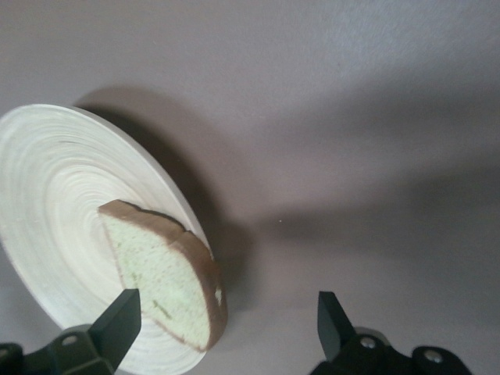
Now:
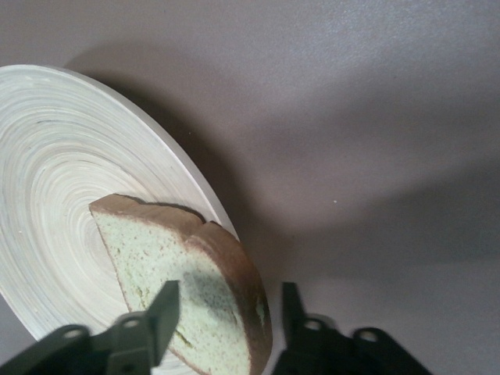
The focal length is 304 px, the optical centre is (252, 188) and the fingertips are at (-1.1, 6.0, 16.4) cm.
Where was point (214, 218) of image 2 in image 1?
[191, 229]
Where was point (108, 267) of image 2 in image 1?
[109, 255]
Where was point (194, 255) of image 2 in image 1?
[175, 254]
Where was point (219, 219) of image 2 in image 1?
[194, 230]
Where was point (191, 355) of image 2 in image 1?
[170, 325]
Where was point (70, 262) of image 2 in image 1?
[77, 248]
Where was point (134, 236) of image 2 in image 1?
[132, 236]
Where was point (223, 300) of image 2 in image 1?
[193, 287]
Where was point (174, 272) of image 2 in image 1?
[161, 264]
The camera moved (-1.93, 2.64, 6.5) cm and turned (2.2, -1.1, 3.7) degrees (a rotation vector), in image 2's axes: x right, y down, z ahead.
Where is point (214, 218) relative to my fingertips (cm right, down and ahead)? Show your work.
In image 1: (191, 229)
Lens distortion: small
Corrected for the turn = (191, 229) rotated by (-2.2, 1.1, -3.7) degrees = (200, 244)
Shift in y = 244 - 218 = 26 px
Pixels from centre = 244 - 188 = 56 px
Depth = (focal length * move down - pixels from centre * move ahead) / shift = (304 * 2.64 - 56 * 6.5) / 26 = (802.56 - 364) / 26 = 438.56 / 26 = 16.9 cm
Right of the camera = (x - centre x) * depth / focal length = (214 - 252) * 16.9 / 304 = -2.1 cm
Down from the camera = (y - centre y) * depth / focal length = (218 - 188) * 16.9 / 304 = 1.7 cm
From the fingertips = (right, down, depth) - fingertips = (-2.1, 1.7, 16.9) - (-1.1, 6.0, 16.4) = (-1.0, -4.3, 0.5) cm
Is that point where the fingertips would close? no
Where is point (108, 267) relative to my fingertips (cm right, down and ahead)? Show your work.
In image 1: (109, 255)
Lens distortion: small, but there's too little parallax to triangulate reliably
Depth ≈ 27.6 cm
Right of the camera = (x - centre x) * depth / focal length = (108 - 252) * 27.6 / 304 = -13.1 cm
Down from the camera = (y - centre y) * depth / focal length = (267 - 188) * 27.6 / 304 = 7.2 cm
From the fingertips = (right, down, depth) - fingertips = (-13.1, 7.2, 27.6) - (-1.1, 6.0, 16.4) = (-12.0, 1.2, 11.2) cm
Is that point where the fingertips would close? no
